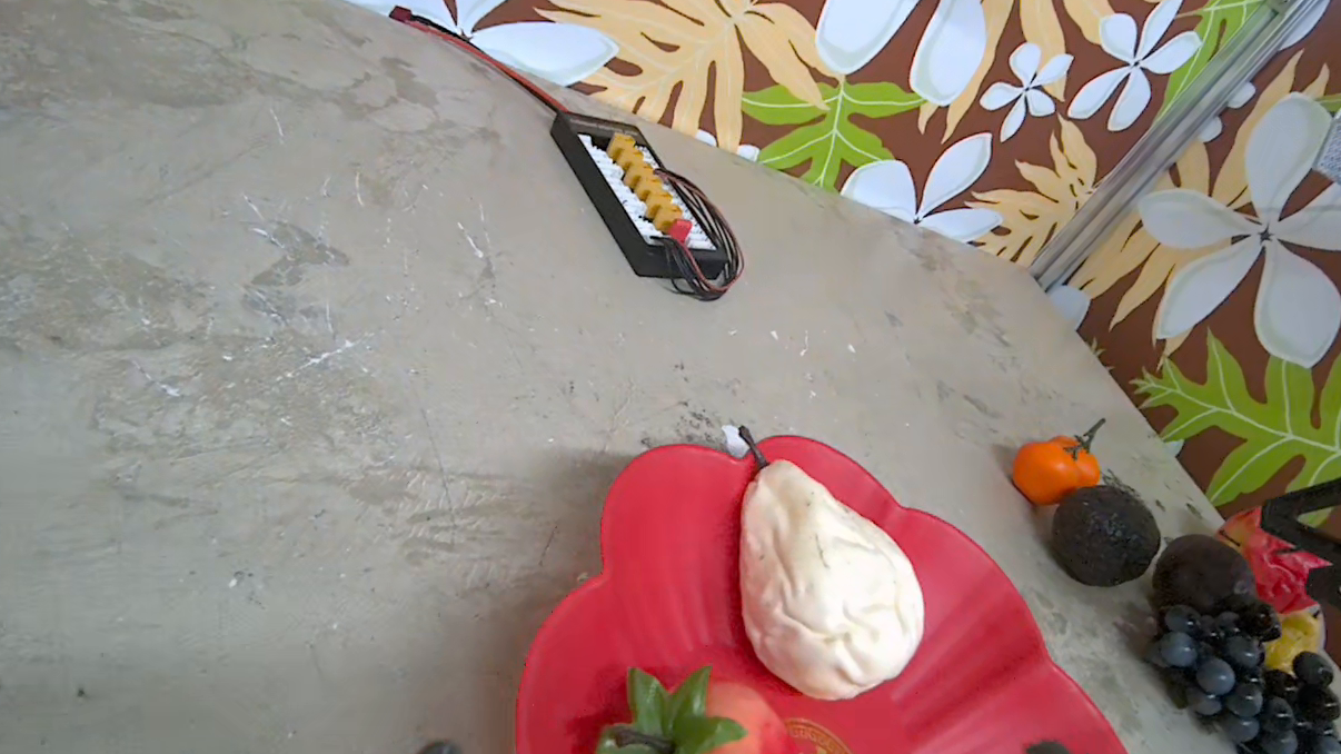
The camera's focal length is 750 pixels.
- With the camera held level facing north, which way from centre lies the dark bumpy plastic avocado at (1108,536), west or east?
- East
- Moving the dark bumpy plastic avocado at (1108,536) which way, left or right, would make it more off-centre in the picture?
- Right
